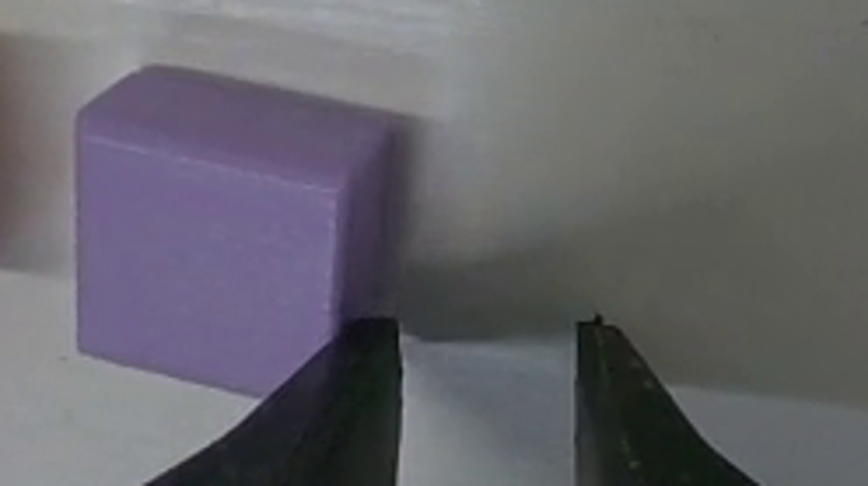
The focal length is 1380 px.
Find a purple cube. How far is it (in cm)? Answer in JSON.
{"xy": [236, 204], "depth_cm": 13.9}
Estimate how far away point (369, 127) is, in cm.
14.4
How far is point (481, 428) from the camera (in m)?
0.159
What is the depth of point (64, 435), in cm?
17.2
